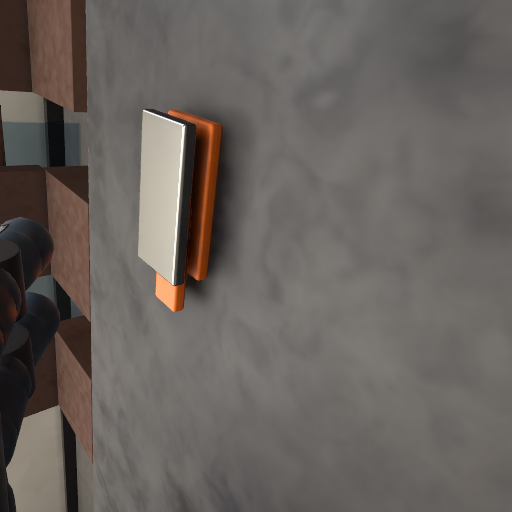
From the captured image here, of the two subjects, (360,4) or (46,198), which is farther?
(46,198)

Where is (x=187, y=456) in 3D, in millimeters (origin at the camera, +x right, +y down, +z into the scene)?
(-50, 147, 327)

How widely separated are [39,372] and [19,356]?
2140mm

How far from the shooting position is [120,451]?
0.44 metres

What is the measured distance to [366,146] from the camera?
0.17 metres

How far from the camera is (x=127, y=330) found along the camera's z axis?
372mm

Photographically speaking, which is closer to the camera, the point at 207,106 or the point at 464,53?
the point at 464,53

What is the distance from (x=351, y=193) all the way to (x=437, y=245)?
4.0 centimetres

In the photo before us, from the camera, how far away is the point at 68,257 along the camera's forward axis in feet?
5.34

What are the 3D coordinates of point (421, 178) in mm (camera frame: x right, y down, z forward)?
(57, -27, 153)

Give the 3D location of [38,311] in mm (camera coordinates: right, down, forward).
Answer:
(-60, 15, 123)

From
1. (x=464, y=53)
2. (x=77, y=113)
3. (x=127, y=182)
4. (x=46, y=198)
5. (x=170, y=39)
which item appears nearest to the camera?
(x=464, y=53)

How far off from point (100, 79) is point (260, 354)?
0.773 feet

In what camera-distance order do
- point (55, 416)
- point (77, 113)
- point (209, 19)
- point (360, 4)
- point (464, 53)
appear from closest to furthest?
point (464, 53)
point (360, 4)
point (209, 19)
point (77, 113)
point (55, 416)

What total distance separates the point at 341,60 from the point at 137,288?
235 mm

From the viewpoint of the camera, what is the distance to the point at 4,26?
148.6 centimetres

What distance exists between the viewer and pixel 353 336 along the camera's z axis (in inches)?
7.38

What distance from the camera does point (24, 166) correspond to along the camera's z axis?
1659 millimetres

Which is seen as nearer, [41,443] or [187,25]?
[187,25]

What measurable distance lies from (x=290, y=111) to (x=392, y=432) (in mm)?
141

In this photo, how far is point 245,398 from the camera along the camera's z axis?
0.842 ft

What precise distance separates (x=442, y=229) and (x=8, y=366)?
0.437ft

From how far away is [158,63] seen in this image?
0.27 m
